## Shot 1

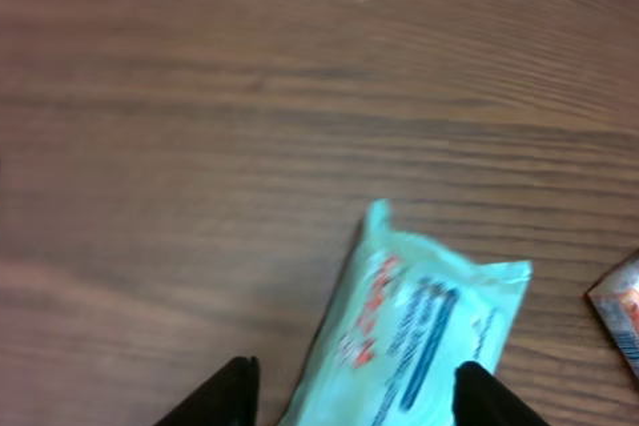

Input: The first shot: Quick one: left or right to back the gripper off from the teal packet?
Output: left
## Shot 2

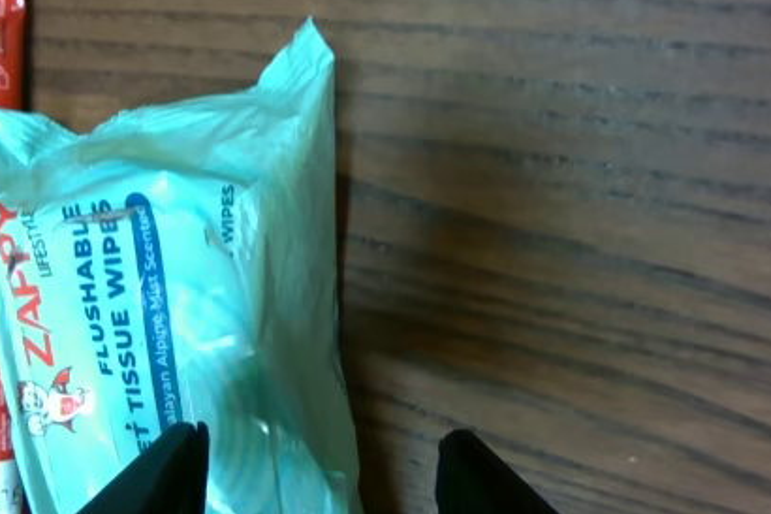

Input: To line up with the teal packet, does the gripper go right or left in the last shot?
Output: left
